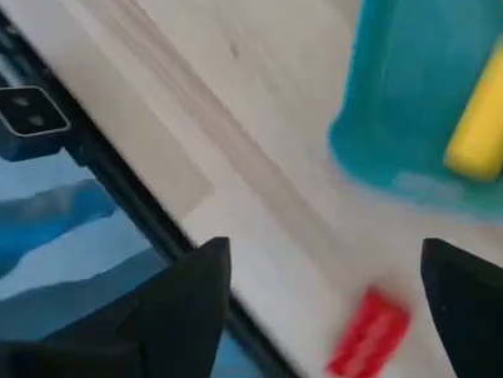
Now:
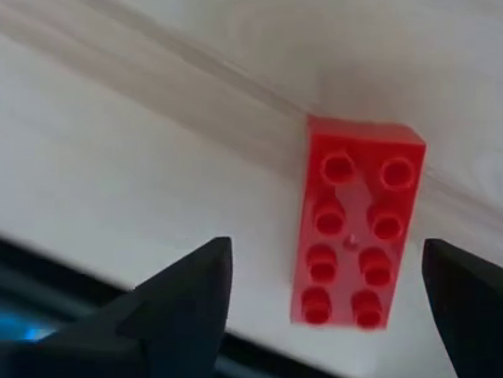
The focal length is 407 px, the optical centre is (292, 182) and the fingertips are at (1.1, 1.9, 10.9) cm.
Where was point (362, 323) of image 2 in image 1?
out of view
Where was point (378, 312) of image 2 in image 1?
out of view
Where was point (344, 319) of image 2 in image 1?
[351, 376]
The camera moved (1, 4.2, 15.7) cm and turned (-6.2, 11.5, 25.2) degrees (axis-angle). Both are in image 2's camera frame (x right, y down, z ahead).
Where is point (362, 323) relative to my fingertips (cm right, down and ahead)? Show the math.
Match in image 1: out of view, so can't triangulate
Estimated depth ≈ 12.9 cm
Right of the camera = (x - centre x) · depth / focal length = (362 - 292) · 12.9 / 407 = 2.2 cm
Down from the camera = (y - centre y) · depth / focal length = (323 - 182) · 12.9 / 407 = 4.5 cm
Offset = (right, down, depth) - fingertips = (2.2, 4.5, 12.9) - (1.1, 1.9, 10.9) = (1.1, 2.6, 2.0) cm
Between the fingers? no
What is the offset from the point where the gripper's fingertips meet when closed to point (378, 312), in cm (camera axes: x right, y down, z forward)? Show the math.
Match in image 1: out of view, so can't triangulate
Estimated depth ≈ 12.6 cm
Right of the camera = (x - centre x) · depth / focal length = (378 - 292) · 12.6 / 407 = 2.7 cm
Down from the camera = (y - centre y) · depth / focal length = (312 - 182) · 12.6 / 407 = 4.0 cm
Offset = (right, down, depth) - fingertips = (2.7, 4.0, 12.6) - (1.1, 1.9, 10.9) = (1.6, 2.1, 1.7) cm
Between the fingers? no
